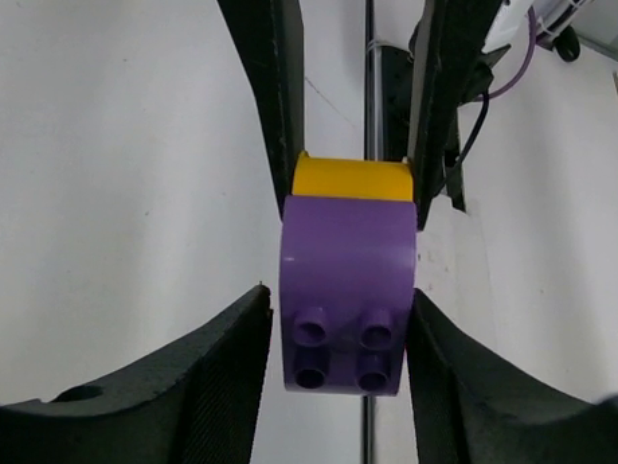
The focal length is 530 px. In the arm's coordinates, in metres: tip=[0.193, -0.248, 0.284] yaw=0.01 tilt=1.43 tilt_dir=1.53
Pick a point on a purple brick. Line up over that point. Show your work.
Purple brick: at (347, 299)
Where the gripper would land: (336, 297)
Offset right in the image ≈ -0.006 m, ignoring height (the point only appears right of the landing spot because of the viewpoint)
Offset up in the image ≈ -0.011 m
Image right, in the arm's axes = (cos(yaw), sin(yaw)) = (cos(0.01), sin(0.01)) = (1.000, 0.010)
Image up, in the arm's axes = (-sin(yaw), cos(yaw)) = (-0.010, 1.000)
Move = offset right × image right + offset up × image up = -0.006 × (1.000, 0.010) + (-0.011) × (-0.010, 1.000) = (-0.006, -0.011) m
Target = tip + move = (0.193, -0.248) + (-0.006, -0.011) = (0.187, -0.259) m
Length of the move = √((-0.006)² + (-0.011)²) = 0.013 m
Lined up to begin with (within 0.02 m)? 0.013 < 0.02, so yes
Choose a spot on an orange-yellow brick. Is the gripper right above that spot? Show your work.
Orange-yellow brick: at (351, 179)
Where the gripper would land: (336, 297)
Offset right in the image ≈ -0.007 m, ignoring height (the point only appears right of the landing spot because of the viewpoint)
Offset up in the image ≈ 0.021 m
Image right, in the arm's axes = (cos(yaw), sin(yaw)) = (cos(0.01), sin(0.01)) = (1.000, 0.010)
Image up, in the arm's axes = (-sin(yaw), cos(yaw)) = (-0.010, 1.000)
Move = offset right × image right + offset up × image up = -0.007 × (1.000, 0.010) + 0.021 × (-0.010, 1.000) = (-0.007, 0.021) m
Target = tip + move = (0.193, -0.248) + (-0.007, 0.021) = (0.186, -0.227) m
Length of the move = √((-0.007)² + 0.021²) = 0.022 m
Lined up (within 0.02 m)? 0.022 ≥ 0.02, so no
